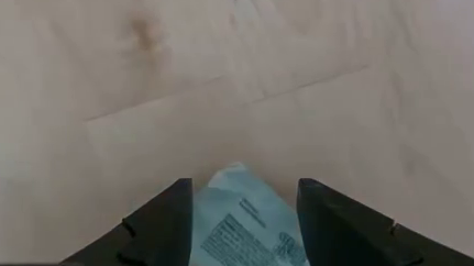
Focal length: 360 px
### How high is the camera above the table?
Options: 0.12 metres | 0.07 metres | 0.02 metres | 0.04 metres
0.12 metres

